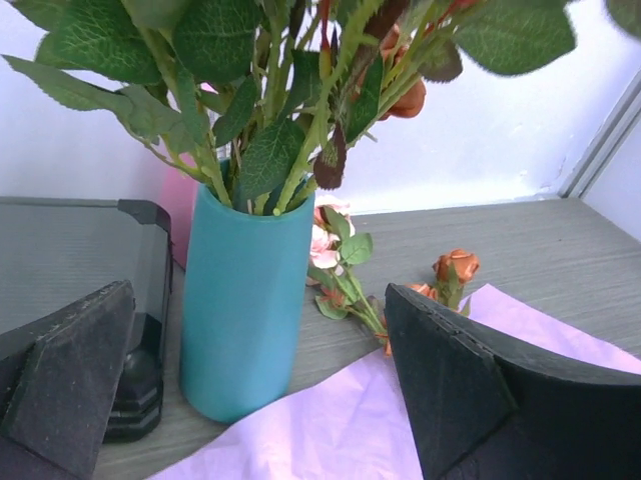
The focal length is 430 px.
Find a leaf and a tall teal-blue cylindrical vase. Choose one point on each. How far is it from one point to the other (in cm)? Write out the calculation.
Leaf: pixel (217, 25), depth ~ 14.7 cm
Tall teal-blue cylindrical vase: pixel (246, 255), depth ~ 25.4 cm
Difference in the image plane ~ 8.3 cm
Depth difference = 25.4 - 14.7 = 10.7 cm
Total distance = sqrt(difference in the image plane**2 + depth difference**2) = sqrt(8.3**2 + 10.7**2) = 13.5 cm
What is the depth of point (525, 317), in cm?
50.3
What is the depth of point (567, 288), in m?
0.56
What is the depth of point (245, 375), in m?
0.32
